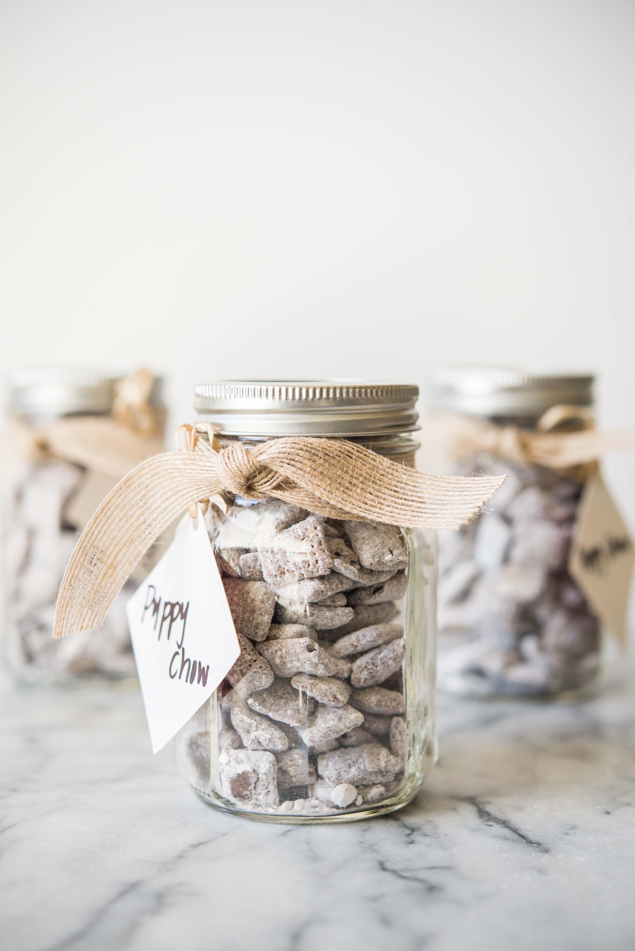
What's the as-the-crow-flies distance from the snack piece at jar bottom at pixel column 297, row 657 to the jar with kraft paper tag at pixel column 282, row 597? Use a full sentence. Measured in 3D, the distance from the snack piece at jar bottom at pixel column 297, row 657 to the jar with kraft paper tag at pixel column 282, row 597 is 0.018 meters.
Need to know how long the silver metal jar lid at pixel column 306, row 408 is before moving on. Use a full sentence. The estimated length of the silver metal jar lid at pixel column 306, row 408 is 0.068 meters.
From end to end, how long is the white gift tag at pixel column 181, row 633? Use a full sentence. Measured end to end, the white gift tag at pixel column 181, row 633 is approximately 0.074 meters.
How long does the snack piece at jar bottom at pixel column 297, row 657 measure from end to end? Use a full sentence. Along its longest axis, the snack piece at jar bottom at pixel column 297, row 657 measures 0.024 meters.
